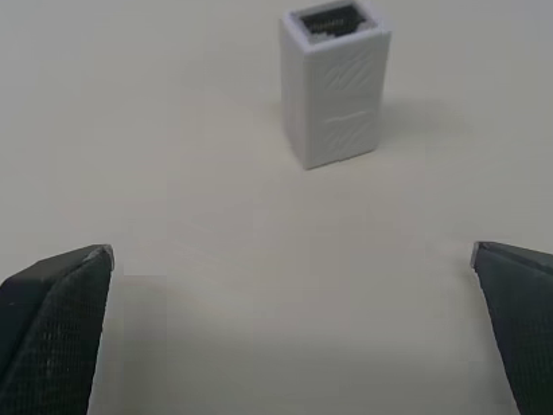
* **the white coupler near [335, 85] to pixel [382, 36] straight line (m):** 0.013
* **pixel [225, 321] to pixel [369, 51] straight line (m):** 0.061
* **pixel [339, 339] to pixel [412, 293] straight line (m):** 0.018
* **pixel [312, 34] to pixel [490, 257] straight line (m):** 0.055
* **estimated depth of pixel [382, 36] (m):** 0.105
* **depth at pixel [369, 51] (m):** 0.107
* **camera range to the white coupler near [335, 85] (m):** 0.110
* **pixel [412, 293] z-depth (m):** 0.109
